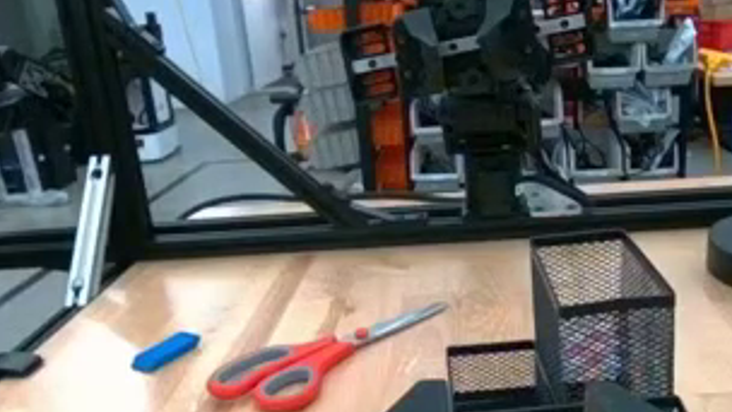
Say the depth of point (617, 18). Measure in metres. 2.138 metres from the camera.
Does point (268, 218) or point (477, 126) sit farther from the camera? Point (268, 218) is farther.
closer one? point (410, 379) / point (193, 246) Point (410, 379) sits closer.
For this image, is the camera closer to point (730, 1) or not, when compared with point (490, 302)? Nope
